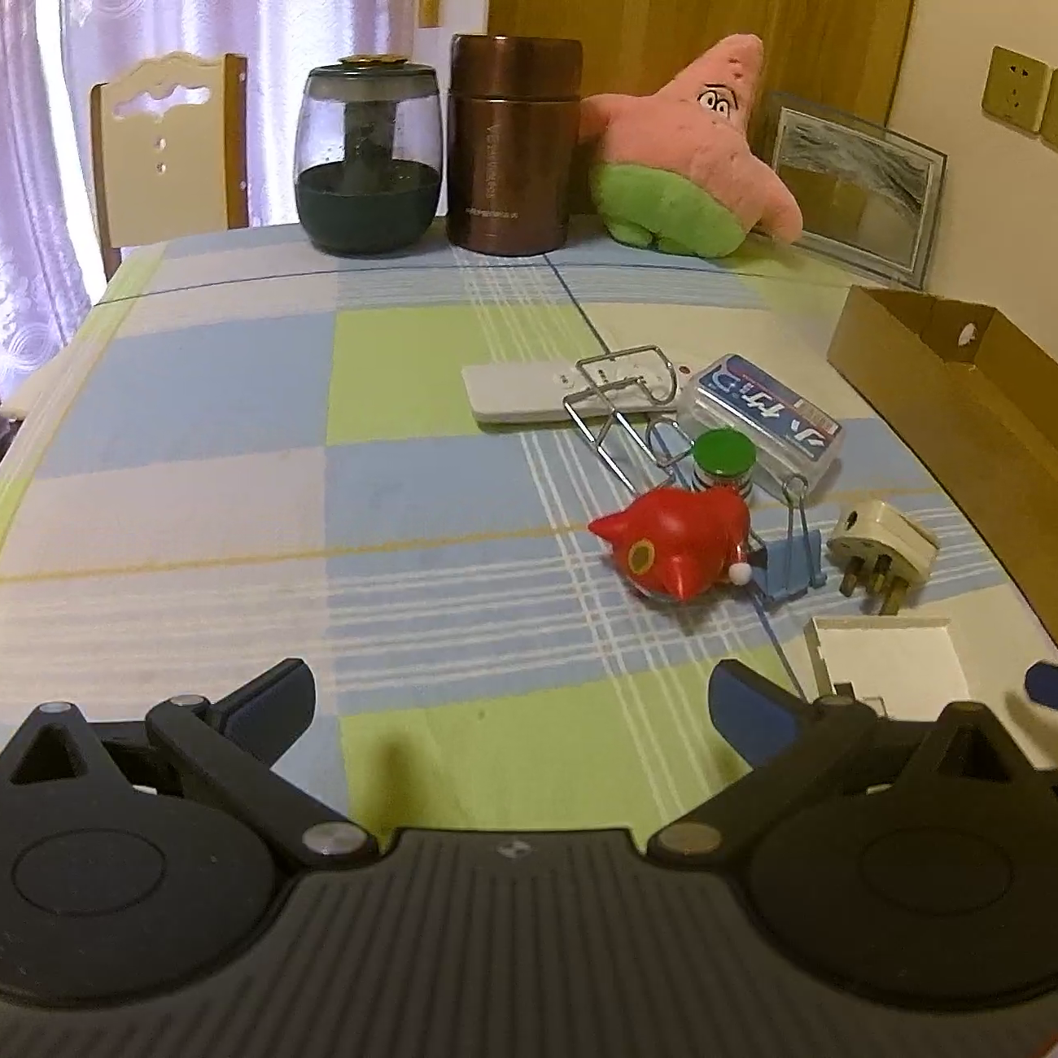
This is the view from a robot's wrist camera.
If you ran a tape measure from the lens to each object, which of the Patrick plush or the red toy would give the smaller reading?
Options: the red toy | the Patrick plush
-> the red toy
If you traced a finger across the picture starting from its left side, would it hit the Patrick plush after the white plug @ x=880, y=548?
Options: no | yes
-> no
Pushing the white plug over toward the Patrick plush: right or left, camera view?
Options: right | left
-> left
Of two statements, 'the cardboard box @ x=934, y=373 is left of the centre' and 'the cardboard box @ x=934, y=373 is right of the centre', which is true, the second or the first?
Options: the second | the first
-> the second
